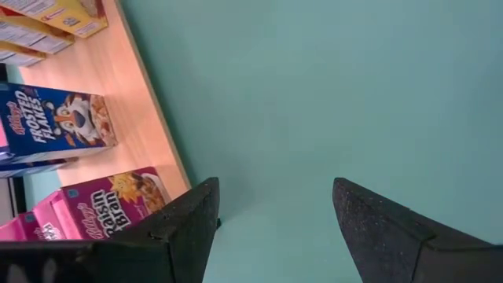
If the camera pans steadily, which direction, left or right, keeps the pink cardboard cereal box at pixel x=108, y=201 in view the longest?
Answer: left
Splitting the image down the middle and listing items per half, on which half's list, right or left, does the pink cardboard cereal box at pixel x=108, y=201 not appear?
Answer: right
